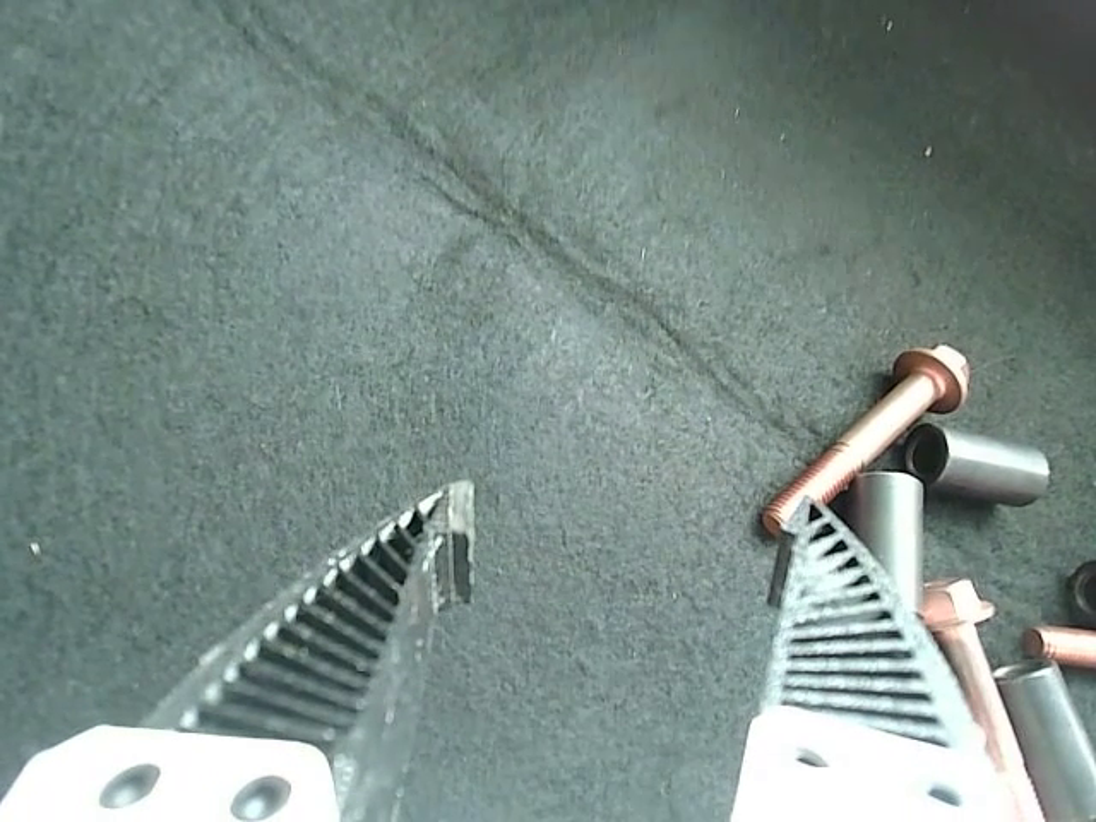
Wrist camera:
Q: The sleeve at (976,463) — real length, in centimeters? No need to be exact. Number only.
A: 4
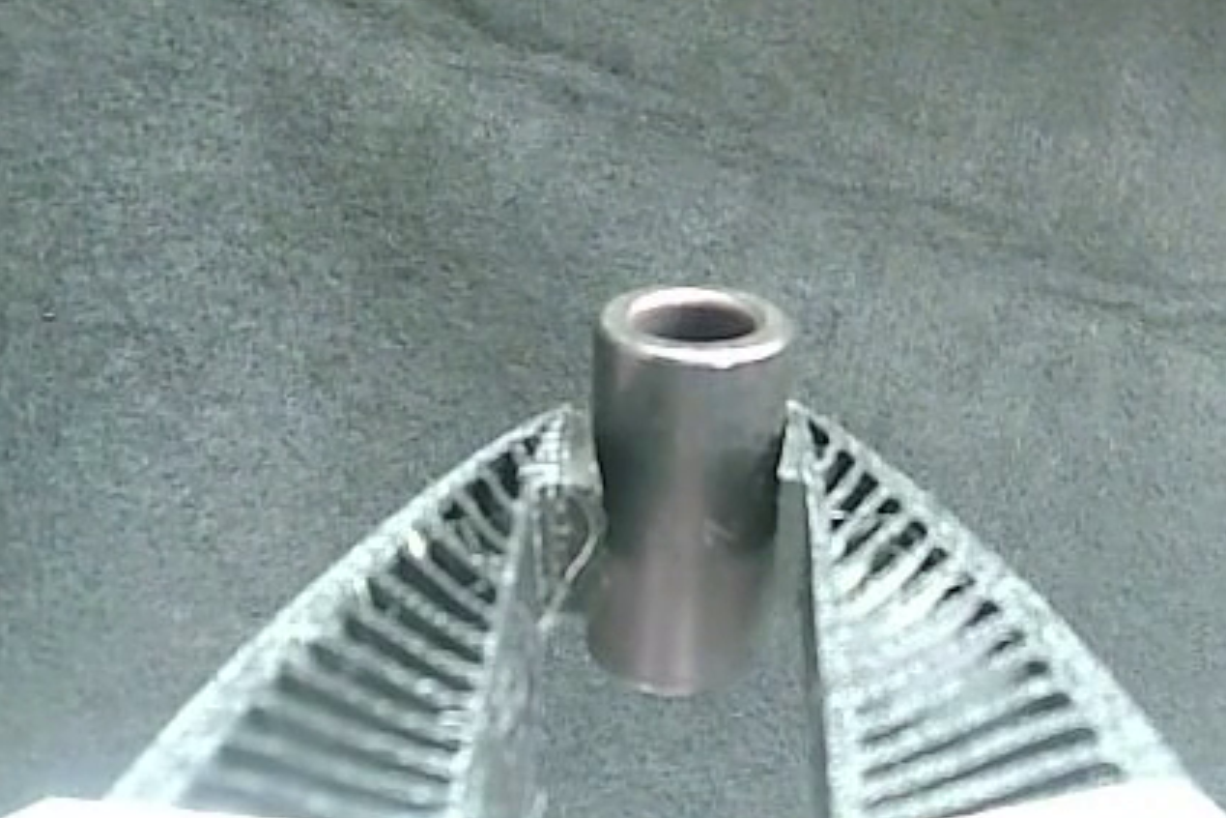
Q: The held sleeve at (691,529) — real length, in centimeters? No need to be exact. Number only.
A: 4
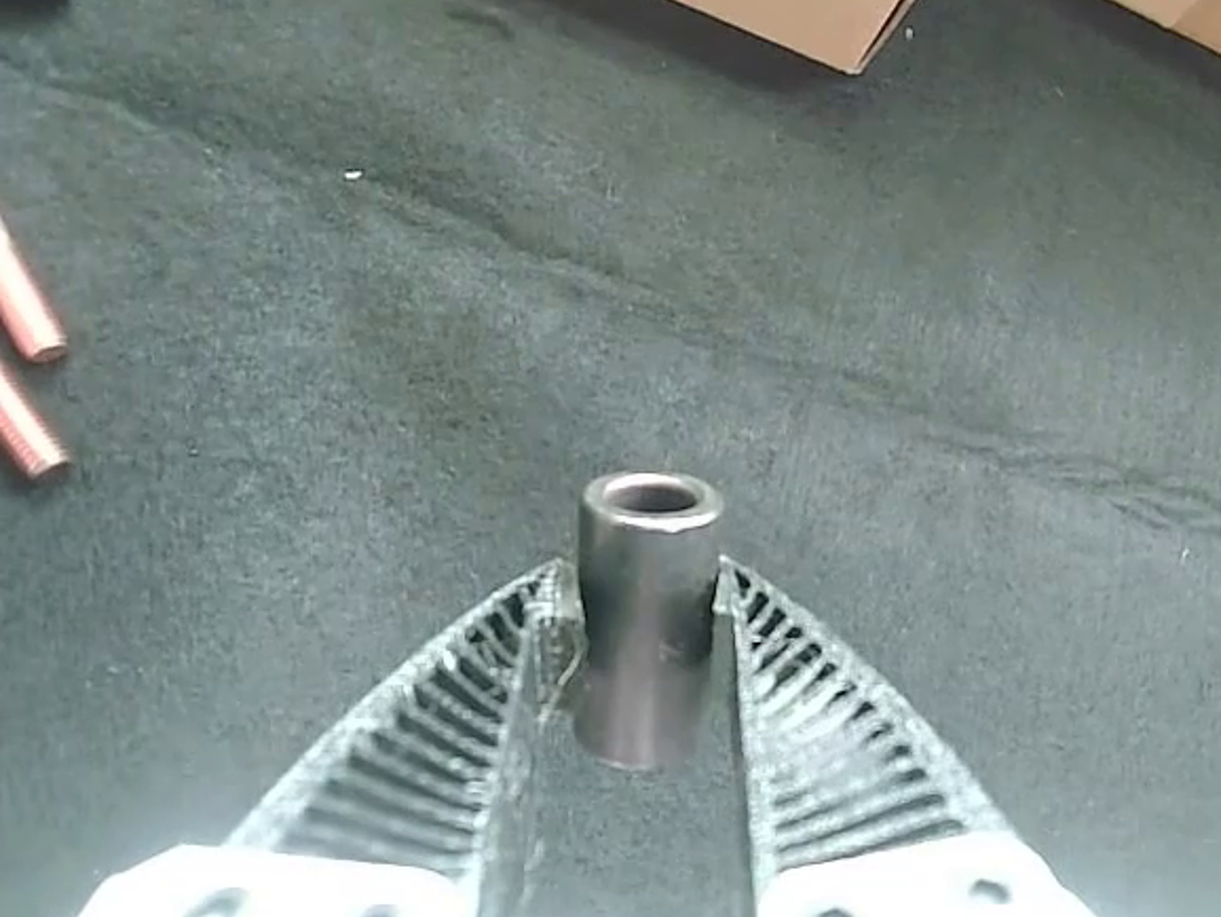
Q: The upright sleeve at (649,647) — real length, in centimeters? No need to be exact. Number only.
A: 4
